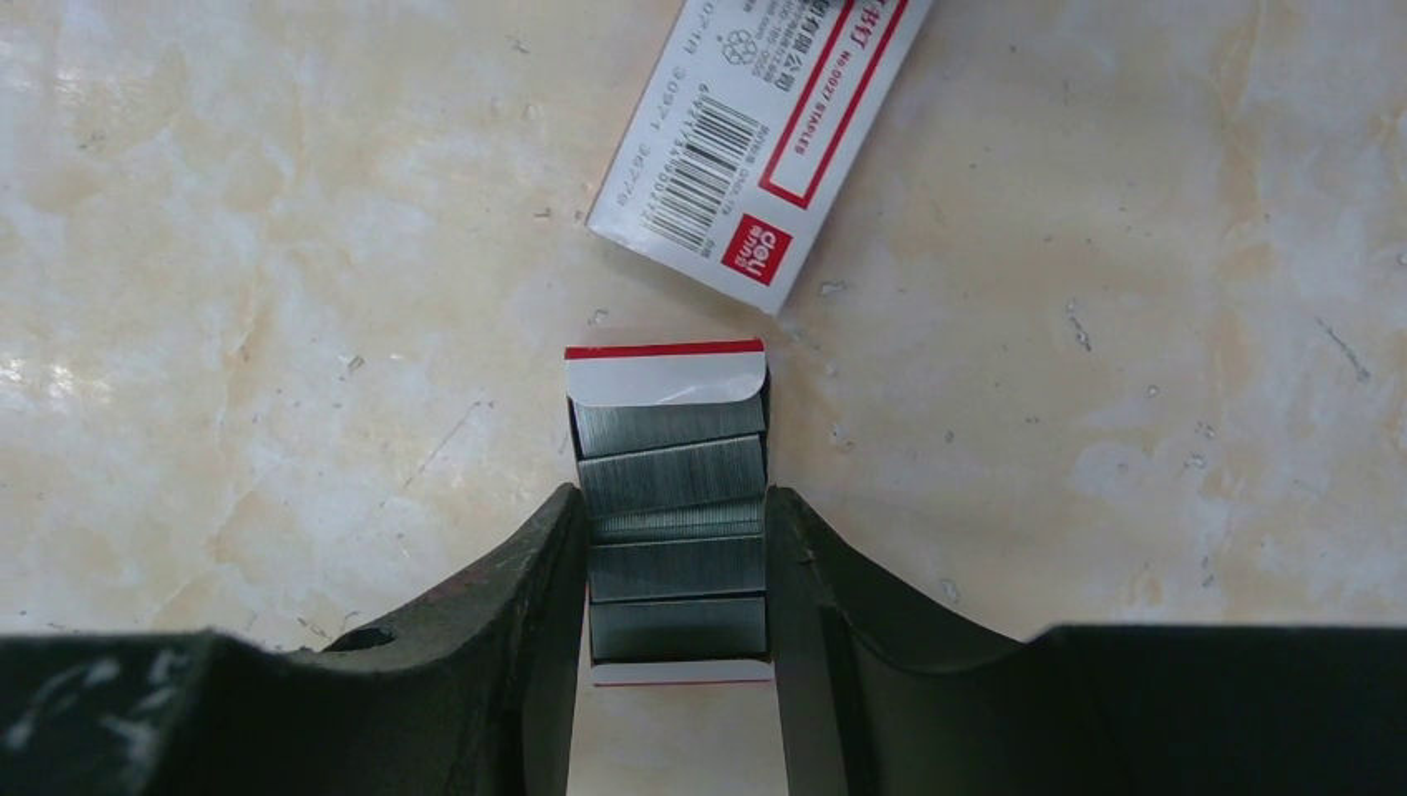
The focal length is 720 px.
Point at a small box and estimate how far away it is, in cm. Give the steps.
Position in the image: (774, 73)
Edges: (657, 64), (852, 160)
Size in pixels = √((852 − 657)² + (160 − 64)²) = 217 px
Real size ≈ 3.9 cm
Distance = focal length × real size ÷ size in pixels = 720 × 3.9 ÷ 217 = 12.9 cm
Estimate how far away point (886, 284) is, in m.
0.14
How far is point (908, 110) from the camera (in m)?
0.14
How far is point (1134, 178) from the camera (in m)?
0.14
